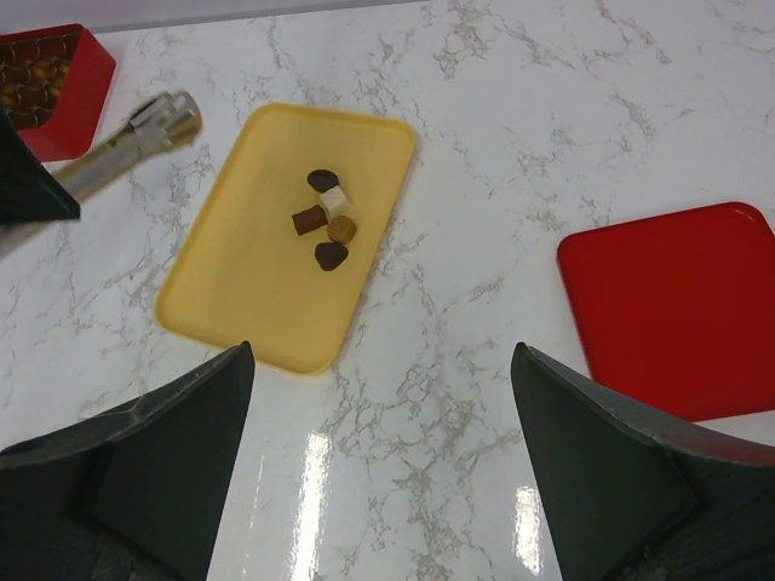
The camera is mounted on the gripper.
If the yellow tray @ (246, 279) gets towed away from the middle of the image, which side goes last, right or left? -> right
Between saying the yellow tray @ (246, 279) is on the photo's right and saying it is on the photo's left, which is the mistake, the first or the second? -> the first
